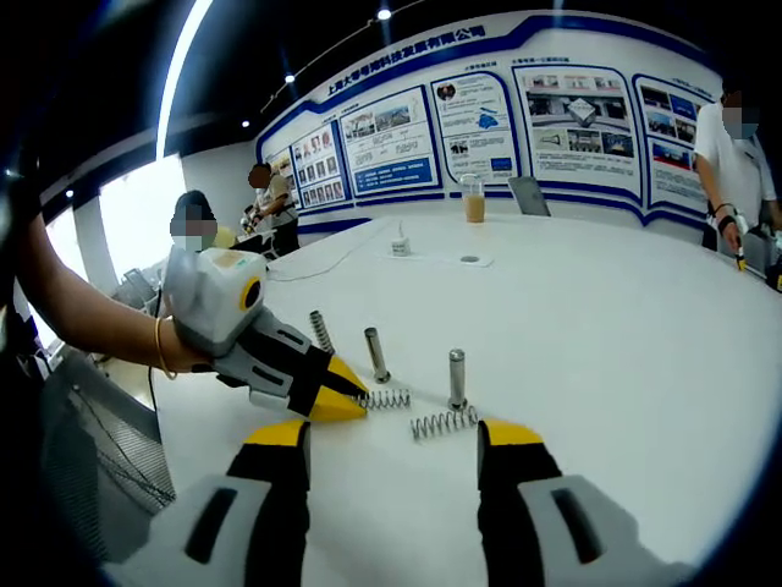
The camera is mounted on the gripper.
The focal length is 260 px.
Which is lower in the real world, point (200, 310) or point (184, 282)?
point (200, 310)
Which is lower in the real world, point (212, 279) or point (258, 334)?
point (258, 334)
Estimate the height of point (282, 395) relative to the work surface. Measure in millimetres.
53
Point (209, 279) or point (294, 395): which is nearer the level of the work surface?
point (294, 395)
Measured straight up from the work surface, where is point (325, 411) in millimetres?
26
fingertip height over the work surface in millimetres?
65
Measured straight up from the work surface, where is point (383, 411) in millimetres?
0
